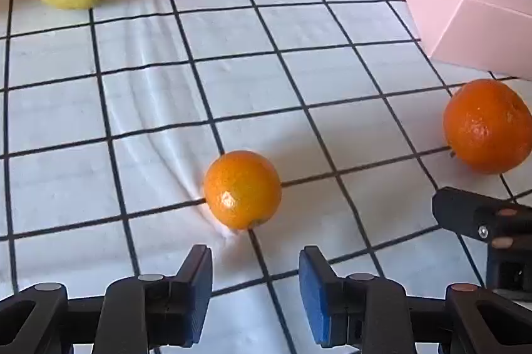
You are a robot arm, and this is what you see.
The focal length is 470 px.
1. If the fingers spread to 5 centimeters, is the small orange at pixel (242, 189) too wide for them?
no
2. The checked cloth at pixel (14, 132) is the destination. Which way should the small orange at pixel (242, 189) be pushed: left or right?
left
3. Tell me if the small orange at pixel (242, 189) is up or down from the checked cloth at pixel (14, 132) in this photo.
down
